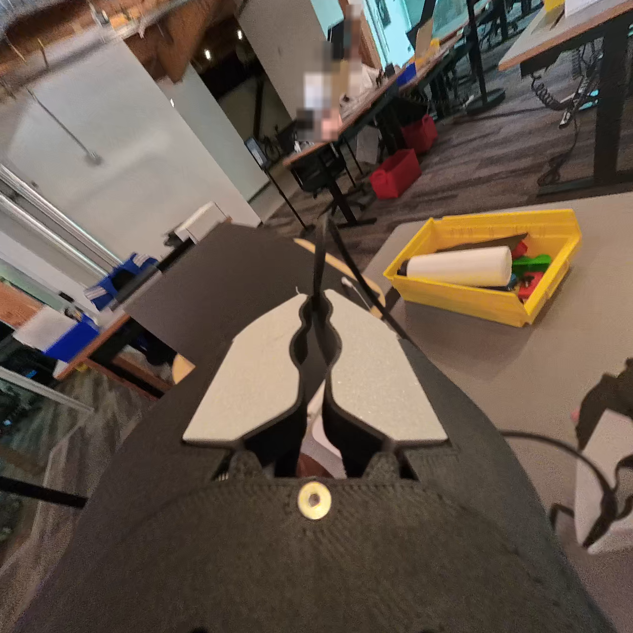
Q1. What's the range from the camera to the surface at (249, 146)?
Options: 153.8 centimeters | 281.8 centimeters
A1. 281.8 centimeters

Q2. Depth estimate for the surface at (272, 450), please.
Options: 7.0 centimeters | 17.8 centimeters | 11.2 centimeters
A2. 7.0 centimeters

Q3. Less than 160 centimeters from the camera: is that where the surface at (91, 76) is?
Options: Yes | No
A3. No

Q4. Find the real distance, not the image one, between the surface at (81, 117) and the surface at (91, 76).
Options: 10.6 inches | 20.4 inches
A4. 20.4 inches

